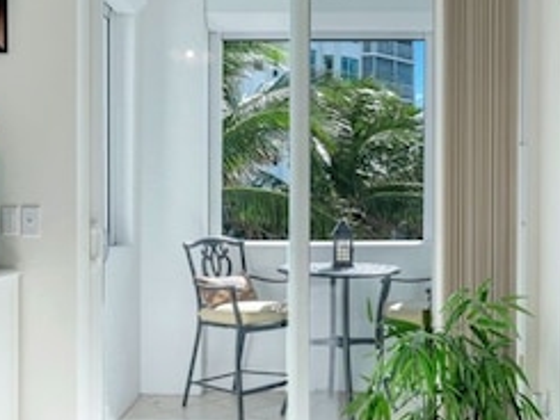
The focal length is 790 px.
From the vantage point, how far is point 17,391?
316 centimetres

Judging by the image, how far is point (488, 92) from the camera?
314 centimetres

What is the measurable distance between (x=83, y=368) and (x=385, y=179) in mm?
1459

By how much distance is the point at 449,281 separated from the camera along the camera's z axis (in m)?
3.16

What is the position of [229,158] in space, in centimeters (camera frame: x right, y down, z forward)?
(-21, -22, 335)

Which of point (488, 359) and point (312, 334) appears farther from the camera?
point (312, 334)

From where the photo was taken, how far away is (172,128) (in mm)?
3399

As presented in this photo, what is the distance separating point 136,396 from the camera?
11.4 feet

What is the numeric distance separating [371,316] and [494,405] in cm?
78

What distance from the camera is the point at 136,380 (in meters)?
3.47

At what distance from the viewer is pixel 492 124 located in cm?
314

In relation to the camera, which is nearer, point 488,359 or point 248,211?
point 488,359

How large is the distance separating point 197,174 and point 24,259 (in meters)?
0.78

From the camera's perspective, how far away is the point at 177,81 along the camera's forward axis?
3403 mm

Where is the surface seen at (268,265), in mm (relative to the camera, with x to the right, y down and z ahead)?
(-46, 237, 3344)

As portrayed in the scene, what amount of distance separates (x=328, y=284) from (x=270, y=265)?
25cm

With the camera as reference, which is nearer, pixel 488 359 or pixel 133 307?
pixel 488 359

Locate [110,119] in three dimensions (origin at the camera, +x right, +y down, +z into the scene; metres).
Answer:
(-0.73, -0.39, 3.47)

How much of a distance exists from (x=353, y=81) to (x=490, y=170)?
67 centimetres

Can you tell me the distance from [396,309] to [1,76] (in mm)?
1868

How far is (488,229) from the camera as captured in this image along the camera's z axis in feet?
10.3
